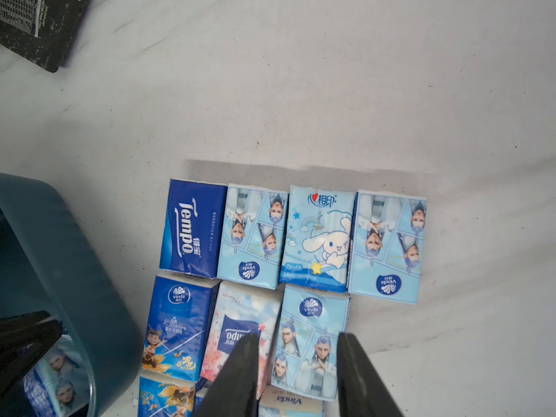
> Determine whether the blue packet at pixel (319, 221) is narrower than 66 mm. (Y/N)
Y
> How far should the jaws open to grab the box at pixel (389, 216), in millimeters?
50
